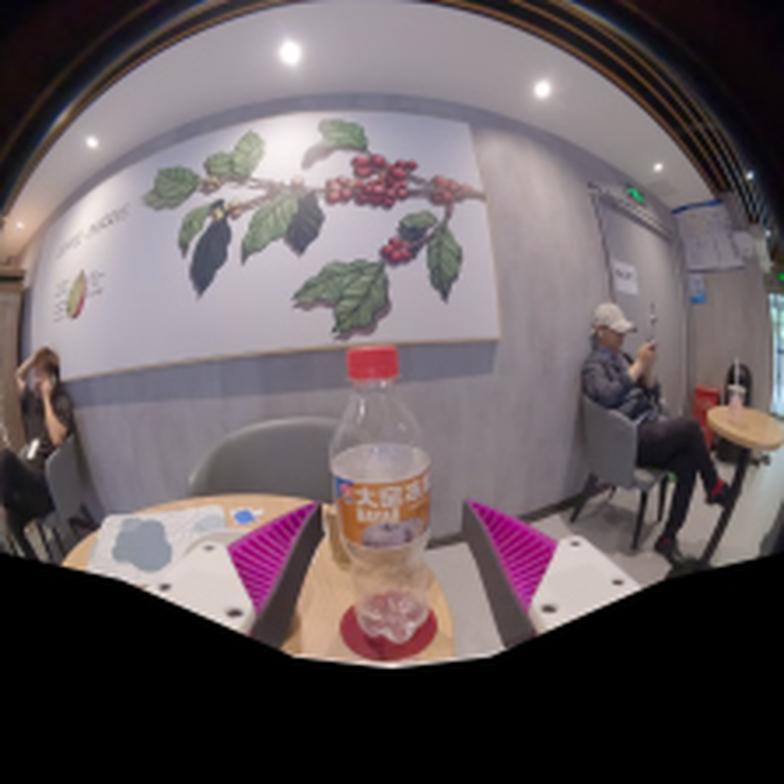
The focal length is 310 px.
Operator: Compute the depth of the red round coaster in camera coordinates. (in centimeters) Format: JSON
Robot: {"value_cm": 19.6}
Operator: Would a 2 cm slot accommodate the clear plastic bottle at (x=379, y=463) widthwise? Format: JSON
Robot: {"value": false}
